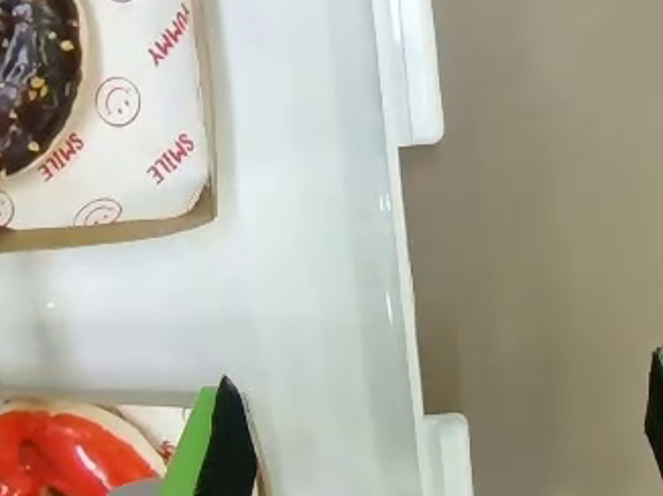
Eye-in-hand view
In camera coordinates, the surface at (363, 53) has a depth of 24.4 cm.
The range from the camera to the surface at (86, 177) is 26.2 cm.
The z-distance from the camera to the surface at (200, 415) is 13.3 cm.
The photo places the surface at (507, 84) at a depth of 25.0 cm.
Measured from the camera, the surface at (212, 423) is 13.1 cm away.
